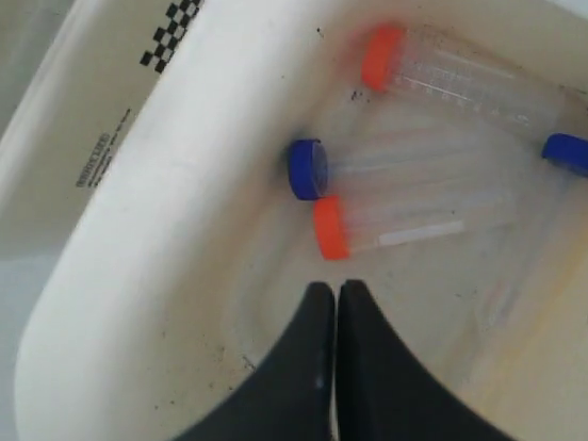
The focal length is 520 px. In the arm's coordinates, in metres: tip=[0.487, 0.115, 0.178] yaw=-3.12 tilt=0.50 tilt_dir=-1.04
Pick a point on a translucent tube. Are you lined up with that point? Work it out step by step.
Translucent tube: pixel (408, 63)
Going straight down, the gripper lands at: (414, 260)
Gap right in the image: about -0.004 m
Gap up in the image: about 0.111 m
Image right, in the arm's axes = (cos(yaw), sin(yaw)) = (cos(-3.12), sin(-3.12)) = (-1.000, -0.022)
Image up, in the arm's axes = (-sin(yaw), cos(yaw)) = (0.022, -1.000)
Move = gap right * image right + gap up * image up = -0.004 * (-1.000, -0.022) + 0.111 * (0.022, -1.000) = (0.006, -0.111) m
New position = tip + move = (0.487, 0.115) + (0.006, -0.111) = (0.493, 0.004) m
Distance to move = sqrt(0.006^2 + (-0.111)^2) = 0.111 m
Lined up (within 0.02 m)? 0.111 >= 0.02, so no
